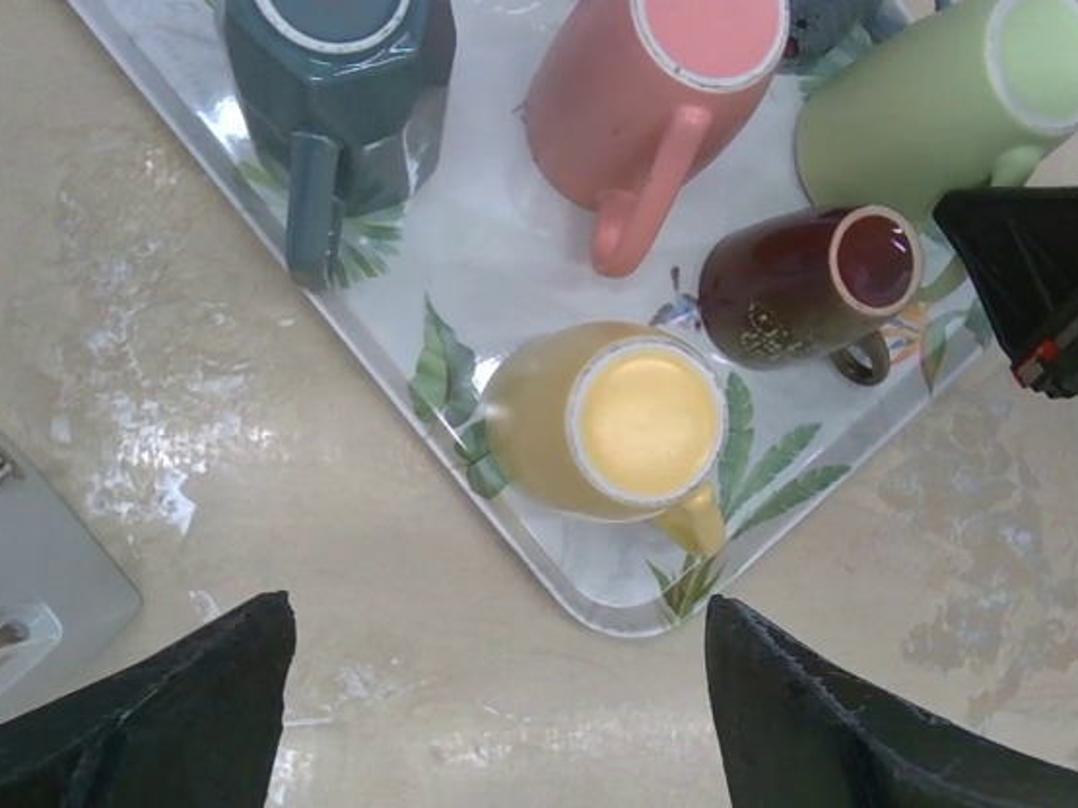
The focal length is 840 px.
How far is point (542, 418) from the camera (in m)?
0.288
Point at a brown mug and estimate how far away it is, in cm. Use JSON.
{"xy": [812, 276], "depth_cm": 31.5}
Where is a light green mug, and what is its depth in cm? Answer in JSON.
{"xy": [944, 115], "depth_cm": 31.8}
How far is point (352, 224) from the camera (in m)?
0.353
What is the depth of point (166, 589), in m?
0.346
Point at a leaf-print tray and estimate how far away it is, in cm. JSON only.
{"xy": [465, 276], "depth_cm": 36.4}
